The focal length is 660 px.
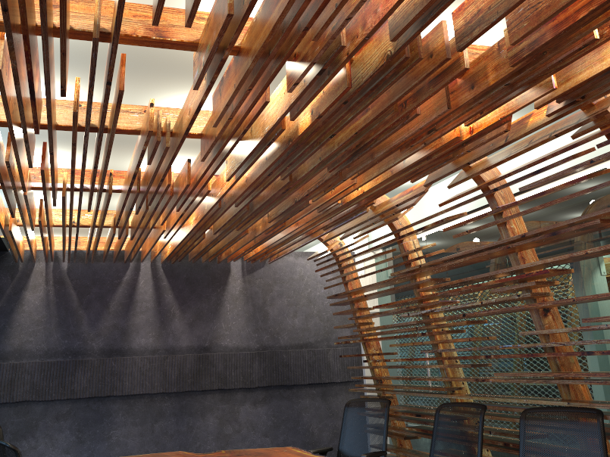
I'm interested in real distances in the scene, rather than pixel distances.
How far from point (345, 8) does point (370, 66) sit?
0.62 meters

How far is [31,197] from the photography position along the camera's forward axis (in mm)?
5778

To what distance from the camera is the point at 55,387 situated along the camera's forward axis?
28.0ft

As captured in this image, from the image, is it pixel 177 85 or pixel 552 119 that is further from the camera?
pixel 177 85

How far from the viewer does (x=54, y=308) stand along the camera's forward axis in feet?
28.5

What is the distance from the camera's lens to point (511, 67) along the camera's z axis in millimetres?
3264

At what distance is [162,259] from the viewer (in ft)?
29.6

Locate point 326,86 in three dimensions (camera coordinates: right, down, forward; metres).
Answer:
(0.12, -0.78, 3.61)

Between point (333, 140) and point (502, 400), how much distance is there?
260 centimetres

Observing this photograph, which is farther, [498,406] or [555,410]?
[498,406]

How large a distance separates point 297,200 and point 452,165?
1453 millimetres

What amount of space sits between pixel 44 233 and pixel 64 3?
16.7 ft

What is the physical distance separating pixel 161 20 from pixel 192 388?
21.9 ft

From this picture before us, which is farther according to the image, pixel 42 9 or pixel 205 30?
pixel 205 30

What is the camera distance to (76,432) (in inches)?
336

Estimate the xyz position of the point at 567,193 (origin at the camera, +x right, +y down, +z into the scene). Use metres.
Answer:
(2.42, -0.33, 6.15)

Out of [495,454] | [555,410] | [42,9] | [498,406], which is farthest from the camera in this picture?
[495,454]

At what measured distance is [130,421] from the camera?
8751mm

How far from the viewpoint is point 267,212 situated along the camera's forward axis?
627 centimetres

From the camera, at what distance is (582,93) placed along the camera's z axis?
3.63 meters

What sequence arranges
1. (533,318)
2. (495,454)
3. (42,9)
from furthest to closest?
1. (495,454)
2. (533,318)
3. (42,9)

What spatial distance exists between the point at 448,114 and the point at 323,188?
69.9 inches

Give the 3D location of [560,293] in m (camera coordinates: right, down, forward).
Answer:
(2.35, 0.59, 6.30)
